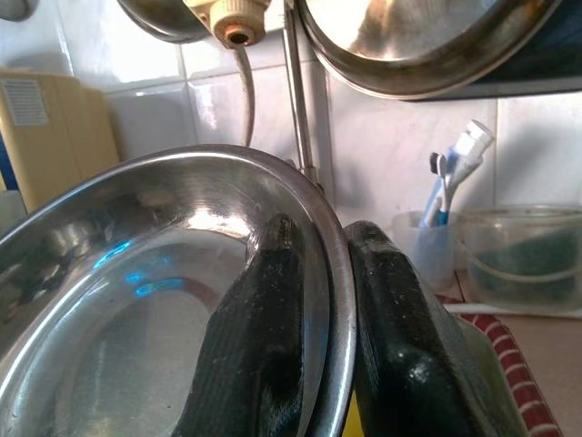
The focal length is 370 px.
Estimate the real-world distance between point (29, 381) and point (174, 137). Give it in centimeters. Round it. Close to 43 cm.
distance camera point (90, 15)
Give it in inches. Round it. Somewhere near 21 in.
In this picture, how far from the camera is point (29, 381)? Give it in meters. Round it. Point (29, 381) sits about 0.14 m away.
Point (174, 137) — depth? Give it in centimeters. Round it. Its depth is about 53 cm.
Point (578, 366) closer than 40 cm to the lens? yes
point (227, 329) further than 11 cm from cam no
